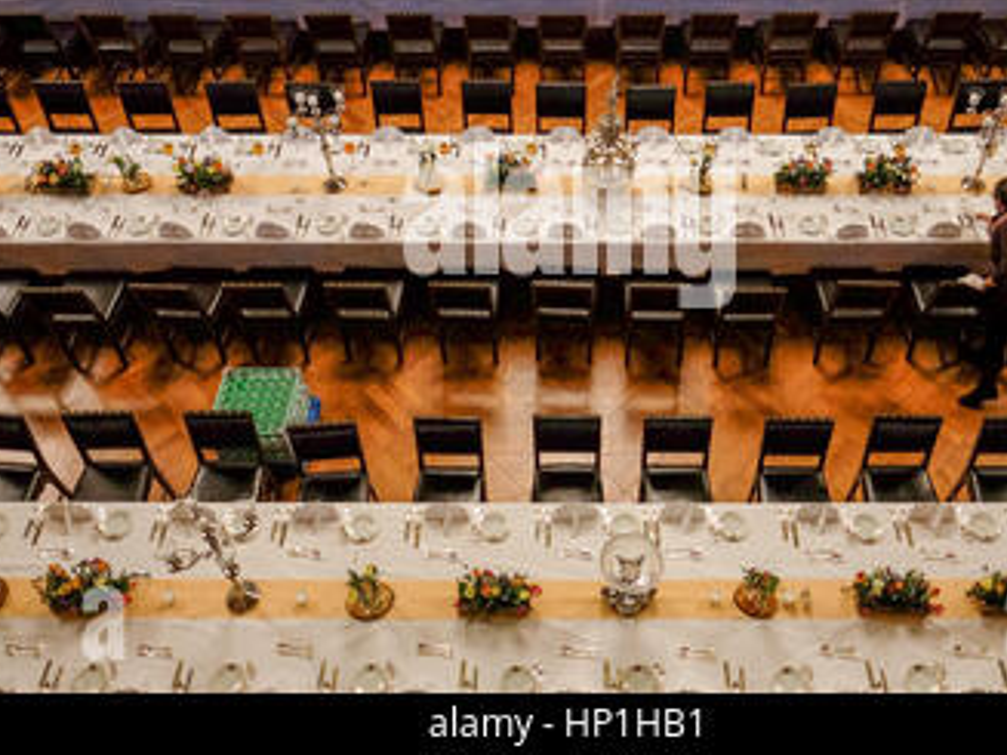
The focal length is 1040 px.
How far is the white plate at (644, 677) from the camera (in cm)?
478.1
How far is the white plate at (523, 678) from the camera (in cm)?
478.9
